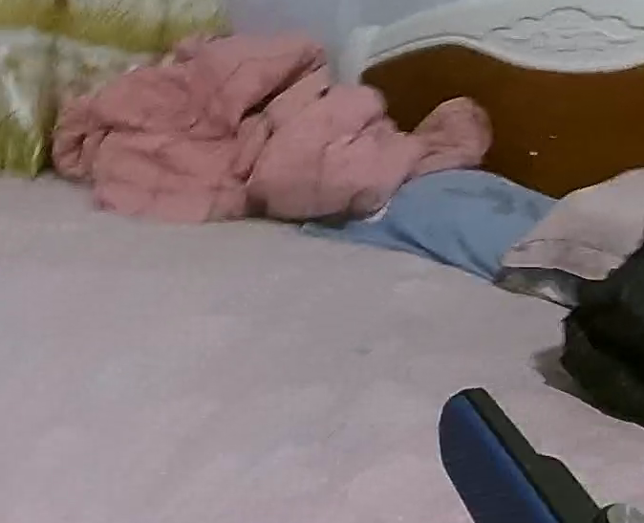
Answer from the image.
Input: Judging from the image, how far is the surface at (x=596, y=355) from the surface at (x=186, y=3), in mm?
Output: I'd say 1240 mm.
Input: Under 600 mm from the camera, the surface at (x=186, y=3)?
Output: no
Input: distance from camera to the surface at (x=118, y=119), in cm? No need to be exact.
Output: It's about 109 cm away.
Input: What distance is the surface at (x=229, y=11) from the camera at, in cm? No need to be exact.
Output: 140 cm from the camera.
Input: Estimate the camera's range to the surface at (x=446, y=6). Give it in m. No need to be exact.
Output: Depth: 1.35 m.
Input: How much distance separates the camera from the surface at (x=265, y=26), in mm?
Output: I'd say 1474 mm.
